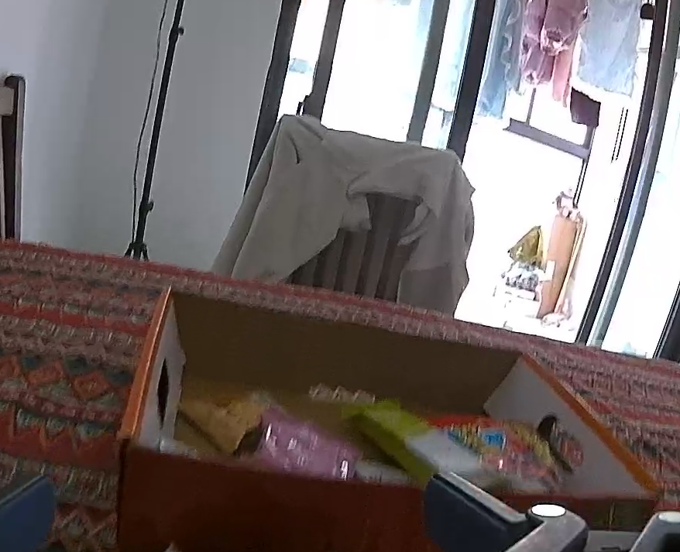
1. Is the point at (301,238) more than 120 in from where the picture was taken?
No
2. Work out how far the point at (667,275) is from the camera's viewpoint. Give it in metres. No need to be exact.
Approximately 2.73 m
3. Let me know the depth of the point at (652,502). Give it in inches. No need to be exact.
Approximately 12 in
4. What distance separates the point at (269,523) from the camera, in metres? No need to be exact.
Approximately 0.26 m
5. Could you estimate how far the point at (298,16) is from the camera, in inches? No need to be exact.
Approximately 78 in
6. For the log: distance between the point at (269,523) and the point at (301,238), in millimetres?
Approximately 1082 mm
